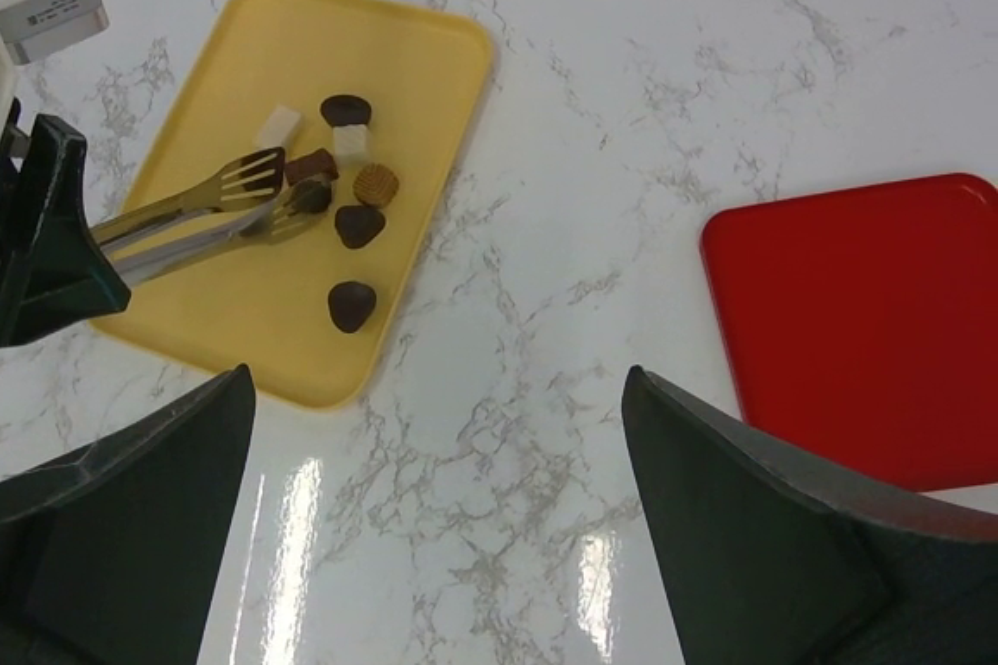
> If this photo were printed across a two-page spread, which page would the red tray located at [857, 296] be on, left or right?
right
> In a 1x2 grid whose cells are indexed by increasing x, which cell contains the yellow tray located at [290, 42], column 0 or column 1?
column 0
